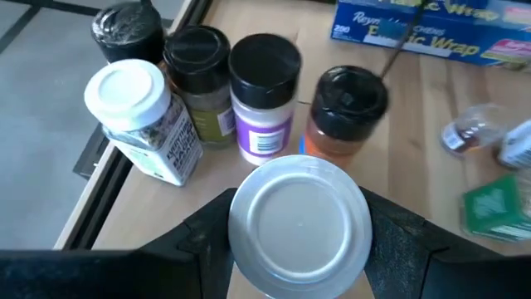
Q1. Should a rope on the white lid @ (128, 95) be pulled rightwards to centre it in the frame?
A1. Yes.

Q2. Suppose the picture is drawn on a screen starting at its bottom row. Which shows up first, the black lid @ (264, 59) or the white-lidded jar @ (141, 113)?
A2. The white-lidded jar.

Q3. With x growing to the right, is centre_x minus the white-lidded jar's x less than zero?
A3. No.

Q4. If you sort the black lid @ (264, 59) and the white-lidded jar by negative x ascending, which is at index 0, the white-lidded jar or the black lid @ (264, 59)?
A4. The black lid.

Q5. In the camera image, is it false that the black lid @ (264, 59) isn't on the white lid @ (128, 95)'s left?
A5. No.

